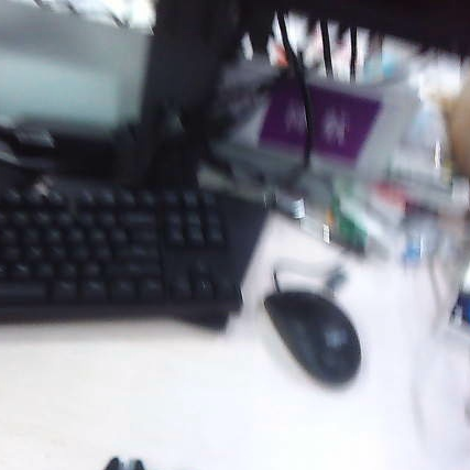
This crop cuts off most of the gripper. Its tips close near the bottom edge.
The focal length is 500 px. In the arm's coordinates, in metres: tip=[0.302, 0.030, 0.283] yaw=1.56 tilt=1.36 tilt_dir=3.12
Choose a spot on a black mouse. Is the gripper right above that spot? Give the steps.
Black mouse: at (314, 335)
Going straight down, the gripper lands: below the picture
Gap right in the picture ≈ 0.148 m
Gap up in the picture ≈ 0.240 m
Picture right, in the arm's axes = (cos(yaw), sin(yaw)) = (cos(1.56), sin(1.56)) = (0.011, 1.000)
Picture up, in the arm's axes = (-sin(yaw), cos(yaw)) = (-1.000, 0.011)
Move = gap right × picture right + gap up × picture up = 0.148 × (0.011, 1.000) + 0.240 × (-1.000, 0.011) = (-0.238, 0.151) m
Goal = tip + move = (0.302, 0.030) + (-0.238, 0.151) = (0.064, 0.181) m
Distance to move = √((-0.238)² + 0.151²) = 0.282 m
Lined up (within 0.02 m)? 0.282 ≥ 0.02, so no
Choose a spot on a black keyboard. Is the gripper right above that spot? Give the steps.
Black keyboard: at (22, 258)
Going straight down, the gripper lands: below the picture
Gap right in the picture ≈ -0.106 m
Gap up in the picture ≈ 0.280 m
Picture right, in the arm's axes = (cos(yaw), sin(yaw)) = (cos(1.56), sin(1.56)) = (0.011, 1.000)
Picture up, in the arm's axes = (-sin(yaw), cos(yaw)) = (-1.000, 0.011)
Move = gap right × picture right + gap up × picture up = -0.106 × (0.011, 1.000) + 0.280 × (-1.000, 0.011) = (-0.281, -0.103) m
Goal = tip + move = (0.302, 0.030) + (-0.281, -0.103) = (0.021, -0.073) m
Distance to move = √((-0.281)² + (-0.103)²) = 0.299 m
Lined up (within 0.02 m)? 0.299 ≥ 0.02, so no
